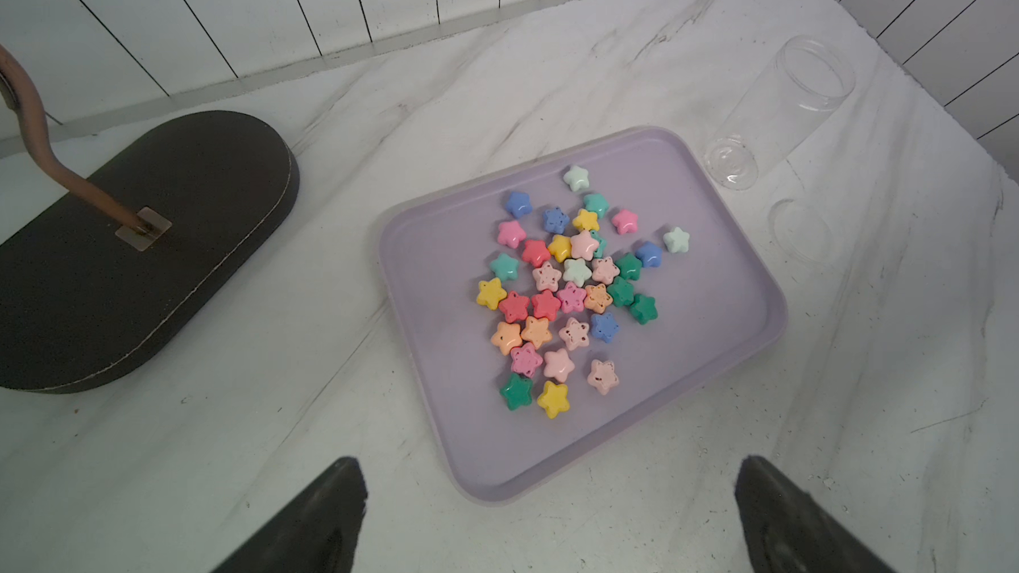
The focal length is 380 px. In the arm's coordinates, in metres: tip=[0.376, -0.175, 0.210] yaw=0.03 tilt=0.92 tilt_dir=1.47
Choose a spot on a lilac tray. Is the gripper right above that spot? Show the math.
Lilac tray: pixel (718, 294)
Going straight down, the gripper lands at: (497, 458)
Gap right in the picture ≈ 0.188 m
Gap up in the picture ≈ 0.119 m
Picture right, in the arm's axes = (cos(yaw), sin(yaw)) = (cos(0.03), sin(0.03)) = (1.000, 0.030)
Picture up, in the arm's axes = (-sin(yaw), cos(yaw)) = (-0.030, 1.000)
Move = gap right × picture right + gap up × picture up = 0.188 × (1.000, 0.030) + 0.119 × (-0.030, 1.000) = (0.184, 0.125) m
New position = tip + move = (0.376, -0.175) + (0.184, 0.125) = (0.560, -0.050) m
Distance to move = √(0.184² + 0.125²) = 0.222 m
Lined up (within 0.02 m)? 0.222 ≥ 0.02, so no
